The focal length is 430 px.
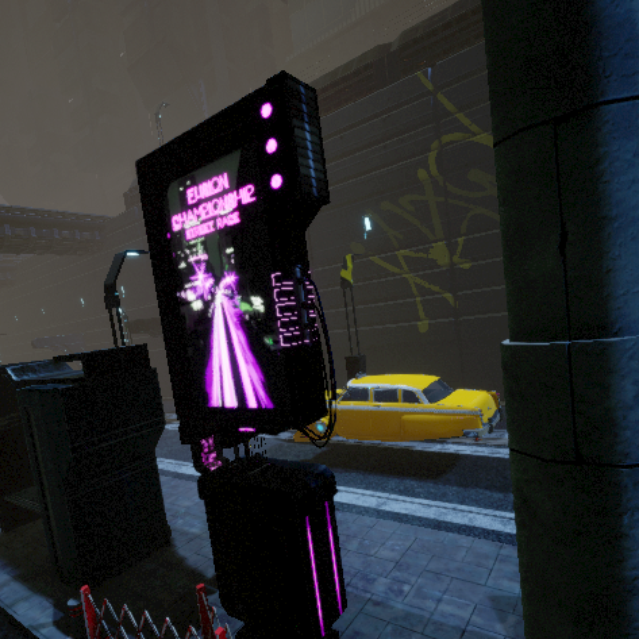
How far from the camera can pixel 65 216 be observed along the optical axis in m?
26.5

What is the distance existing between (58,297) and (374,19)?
31.3m

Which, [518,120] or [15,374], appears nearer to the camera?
[518,120]

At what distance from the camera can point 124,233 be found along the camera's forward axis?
1063 inches

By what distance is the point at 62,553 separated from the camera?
6420 millimetres

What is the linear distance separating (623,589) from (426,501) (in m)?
6.60

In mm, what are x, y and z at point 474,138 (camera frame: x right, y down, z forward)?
(5113, -5959, 15892)

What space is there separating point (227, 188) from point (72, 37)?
190ft

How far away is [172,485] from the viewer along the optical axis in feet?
35.2

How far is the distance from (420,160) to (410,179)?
70cm

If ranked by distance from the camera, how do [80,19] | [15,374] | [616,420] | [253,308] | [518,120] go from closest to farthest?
1. [616,420]
2. [518,120]
3. [253,308]
4. [15,374]
5. [80,19]

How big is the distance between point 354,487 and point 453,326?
8908 millimetres

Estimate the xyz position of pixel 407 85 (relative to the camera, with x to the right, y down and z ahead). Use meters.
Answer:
(3.04, -8.29, 16.97)

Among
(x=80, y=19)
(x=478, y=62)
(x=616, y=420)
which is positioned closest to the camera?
(x=616, y=420)

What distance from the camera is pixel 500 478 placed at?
9.27 m

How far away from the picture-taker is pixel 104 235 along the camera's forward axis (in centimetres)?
2810

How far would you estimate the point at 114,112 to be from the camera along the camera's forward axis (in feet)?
157

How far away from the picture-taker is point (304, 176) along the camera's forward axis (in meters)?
4.10

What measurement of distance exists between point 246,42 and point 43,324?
1248 inches

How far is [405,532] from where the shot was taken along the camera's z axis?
7.37 metres

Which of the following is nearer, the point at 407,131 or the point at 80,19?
the point at 407,131

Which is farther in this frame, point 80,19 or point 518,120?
point 80,19

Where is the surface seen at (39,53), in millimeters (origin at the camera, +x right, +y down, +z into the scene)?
(-37022, -34755, 57345)
